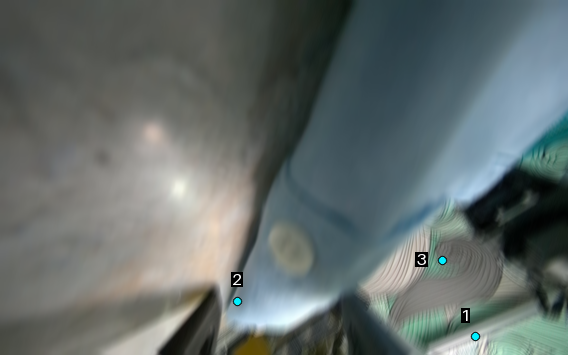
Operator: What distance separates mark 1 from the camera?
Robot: ~60 centimetres.
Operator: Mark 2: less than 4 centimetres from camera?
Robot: No.
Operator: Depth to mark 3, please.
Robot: ~65 centimetres.
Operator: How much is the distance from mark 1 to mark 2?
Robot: ~88 centimetres.
